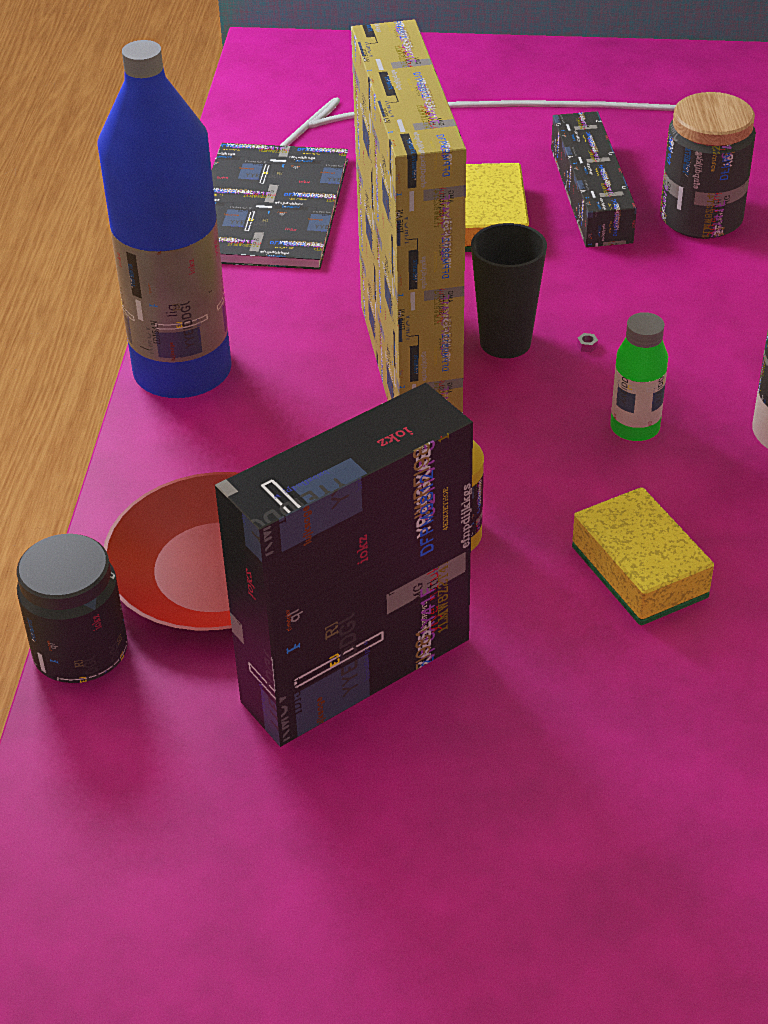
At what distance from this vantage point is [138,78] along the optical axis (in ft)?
4.406

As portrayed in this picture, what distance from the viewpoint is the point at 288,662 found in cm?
119.1

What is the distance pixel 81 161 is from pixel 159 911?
8.200 feet

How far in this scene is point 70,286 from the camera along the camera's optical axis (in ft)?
10.238

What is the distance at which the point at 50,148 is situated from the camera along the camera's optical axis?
345.4cm

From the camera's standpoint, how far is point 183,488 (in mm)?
1411

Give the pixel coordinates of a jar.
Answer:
(707, 165)

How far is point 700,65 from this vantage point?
191.8cm

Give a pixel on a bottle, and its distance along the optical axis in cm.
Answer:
(164, 232), 140.6 cm

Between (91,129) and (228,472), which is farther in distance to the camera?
(91,129)

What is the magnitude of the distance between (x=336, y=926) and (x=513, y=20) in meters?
1.179

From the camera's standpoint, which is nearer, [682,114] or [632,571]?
[632,571]

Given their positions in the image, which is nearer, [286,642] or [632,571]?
[286,642]

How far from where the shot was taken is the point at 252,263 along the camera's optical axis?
1.666 metres

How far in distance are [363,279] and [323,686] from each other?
0.473m

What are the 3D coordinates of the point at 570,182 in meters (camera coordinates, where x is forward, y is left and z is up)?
(1.717, -0.183, 0.323)

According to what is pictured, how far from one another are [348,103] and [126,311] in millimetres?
506

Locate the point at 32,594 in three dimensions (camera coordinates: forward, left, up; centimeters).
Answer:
(123.0, 24.7, -5.8)

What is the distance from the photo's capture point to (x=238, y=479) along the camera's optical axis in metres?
1.127
